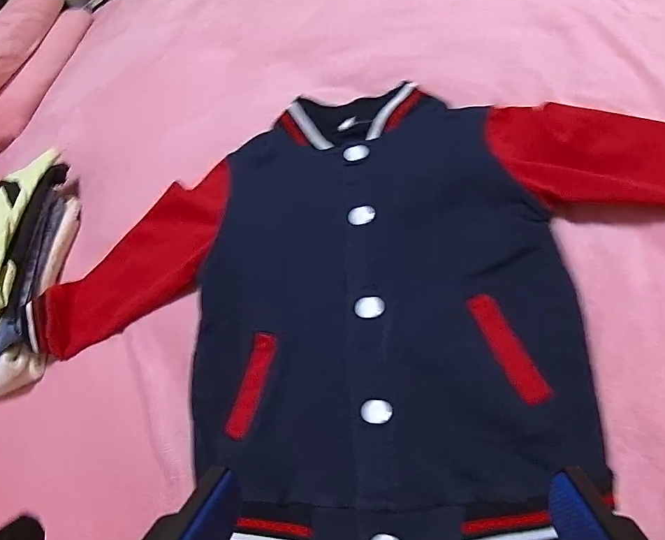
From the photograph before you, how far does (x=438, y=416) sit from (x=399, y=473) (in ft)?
0.145

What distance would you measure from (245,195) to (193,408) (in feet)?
0.643

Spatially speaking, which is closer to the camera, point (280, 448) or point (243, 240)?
point (280, 448)

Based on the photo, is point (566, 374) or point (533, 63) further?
point (533, 63)

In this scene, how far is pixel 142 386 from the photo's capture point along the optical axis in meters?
0.362

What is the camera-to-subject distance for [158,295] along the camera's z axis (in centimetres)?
39.2

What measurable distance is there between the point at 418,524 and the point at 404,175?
0.268 meters

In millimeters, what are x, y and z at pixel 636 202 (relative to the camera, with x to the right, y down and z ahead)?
(229, -64, 269)

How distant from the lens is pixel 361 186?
362 mm

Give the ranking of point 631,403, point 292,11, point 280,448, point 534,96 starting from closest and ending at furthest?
point 631,403
point 280,448
point 534,96
point 292,11

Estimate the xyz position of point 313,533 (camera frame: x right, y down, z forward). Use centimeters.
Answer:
(-1.8, 17.2, 24.6)

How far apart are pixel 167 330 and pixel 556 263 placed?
1.097 ft

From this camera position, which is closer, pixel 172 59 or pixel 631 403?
pixel 631 403

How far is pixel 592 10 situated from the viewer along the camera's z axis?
39.2 centimetres

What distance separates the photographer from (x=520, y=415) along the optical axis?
234 millimetres

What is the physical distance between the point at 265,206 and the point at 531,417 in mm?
280

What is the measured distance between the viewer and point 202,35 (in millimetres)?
660

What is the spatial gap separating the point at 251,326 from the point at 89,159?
479 millimetres

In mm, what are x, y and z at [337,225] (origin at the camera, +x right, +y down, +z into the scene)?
(4, -36, 352)

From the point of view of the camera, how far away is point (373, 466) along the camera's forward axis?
9.94 inches

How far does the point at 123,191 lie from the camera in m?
0.507

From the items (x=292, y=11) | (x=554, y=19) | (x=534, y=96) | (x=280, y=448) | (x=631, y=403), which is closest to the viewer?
(x=631, y=403)

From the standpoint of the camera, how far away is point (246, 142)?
0.424 m
